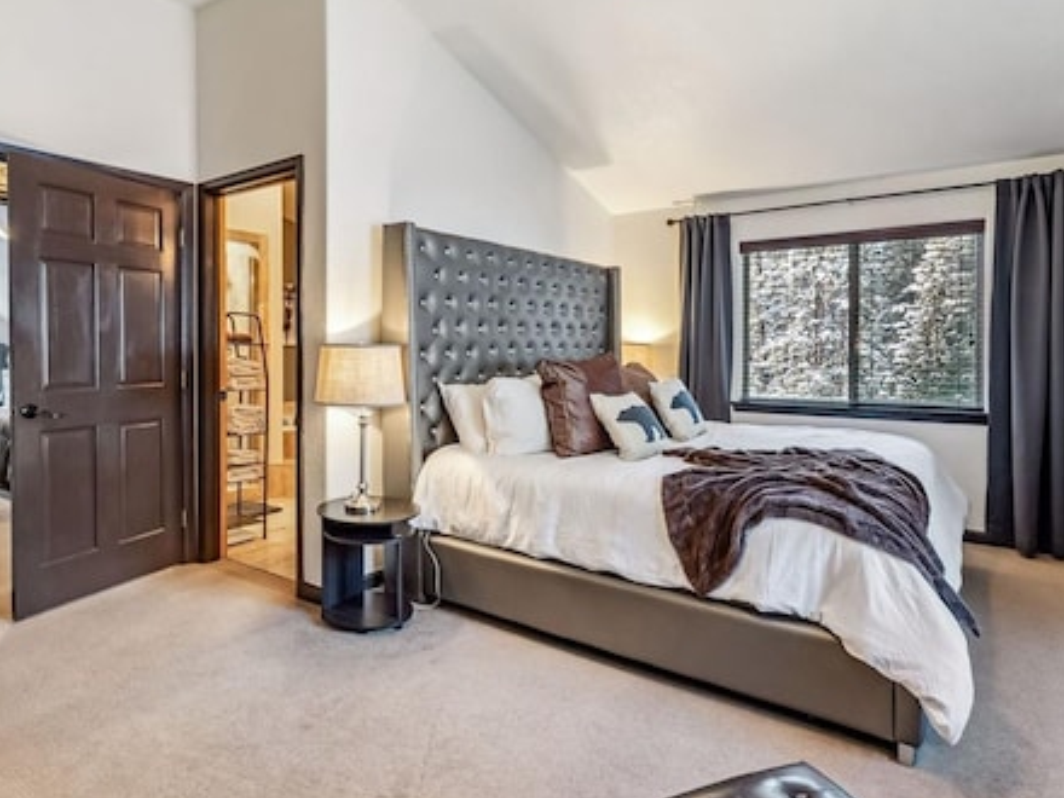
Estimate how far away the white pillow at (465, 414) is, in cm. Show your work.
Edge pixels: (471, 383), (473, 452)
True span ≈ 35.7 cm
Span in the image = √((473 − 471)² + (452 − 383)²) = 69 px
Focal length ≈ 700 px
Distance from the camera = focal length × true span ÷ span in the image = 700 × 35.7 ÷ 69 = 362.2 cm
